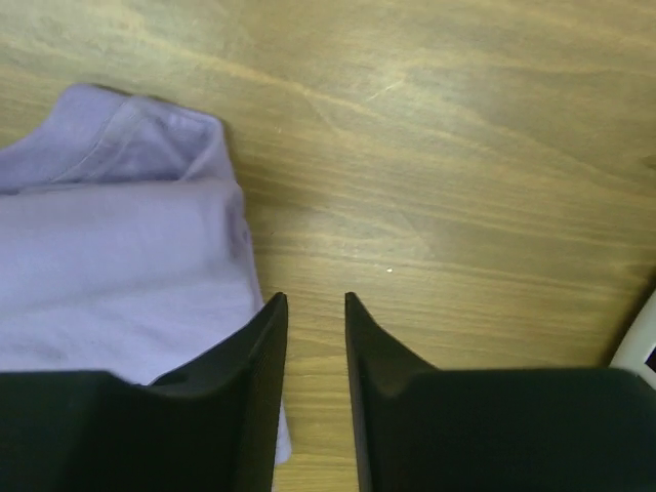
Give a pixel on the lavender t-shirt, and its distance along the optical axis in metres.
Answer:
[123,255], 0.154 metres

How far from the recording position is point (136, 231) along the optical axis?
0.496 ft

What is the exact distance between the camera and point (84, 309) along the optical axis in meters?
0.17

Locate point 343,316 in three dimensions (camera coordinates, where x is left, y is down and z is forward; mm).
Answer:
(-7, 36, 216)

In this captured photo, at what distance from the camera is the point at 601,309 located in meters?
0.24

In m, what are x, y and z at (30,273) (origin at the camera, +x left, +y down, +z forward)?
(0.114, 0.009, 0.151)

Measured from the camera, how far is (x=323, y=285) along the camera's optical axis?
20.7cm

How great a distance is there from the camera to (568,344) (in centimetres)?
24.8

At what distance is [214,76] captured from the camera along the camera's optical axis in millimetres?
160

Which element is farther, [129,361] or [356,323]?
[129,361]

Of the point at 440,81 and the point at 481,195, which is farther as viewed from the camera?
the point at 481,195

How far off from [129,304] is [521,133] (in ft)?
0.63

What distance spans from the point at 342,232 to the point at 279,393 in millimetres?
93

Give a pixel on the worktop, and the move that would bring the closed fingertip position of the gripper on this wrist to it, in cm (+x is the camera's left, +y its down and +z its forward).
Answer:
(460, 153), offset (-6.7, -6.4, 3.8)

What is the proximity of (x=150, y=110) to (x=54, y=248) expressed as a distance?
64 millimetres

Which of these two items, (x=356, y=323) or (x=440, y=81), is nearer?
(x=356, y=323)

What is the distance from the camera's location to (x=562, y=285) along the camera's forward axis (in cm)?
22.8

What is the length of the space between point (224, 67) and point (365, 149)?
6.7 cm

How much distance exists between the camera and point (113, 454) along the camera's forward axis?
0.127 ft
